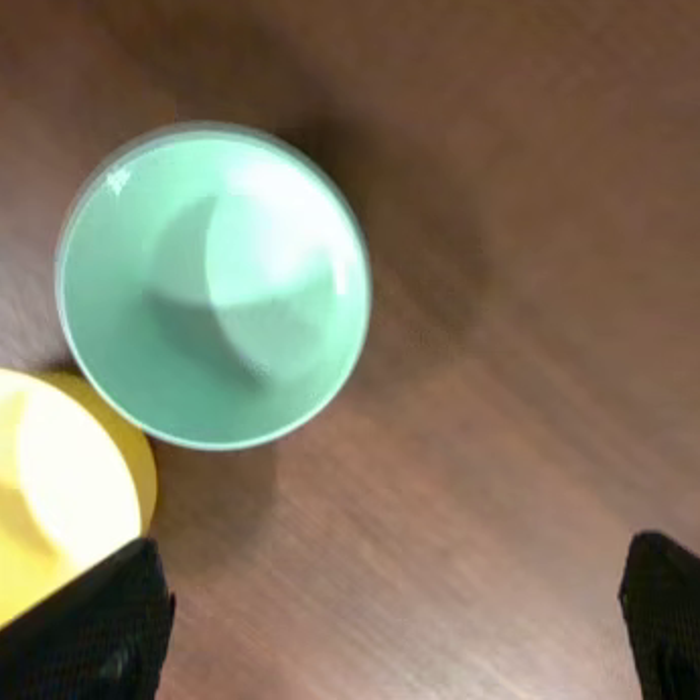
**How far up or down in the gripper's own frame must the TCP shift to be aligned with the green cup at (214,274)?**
Down 3.3 centimeters

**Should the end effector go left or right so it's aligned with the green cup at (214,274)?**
Left

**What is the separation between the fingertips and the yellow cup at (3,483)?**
About 29.6 centimeters

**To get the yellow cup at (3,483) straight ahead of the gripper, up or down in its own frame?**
Down

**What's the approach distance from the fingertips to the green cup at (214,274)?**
About 20.7 centimeters

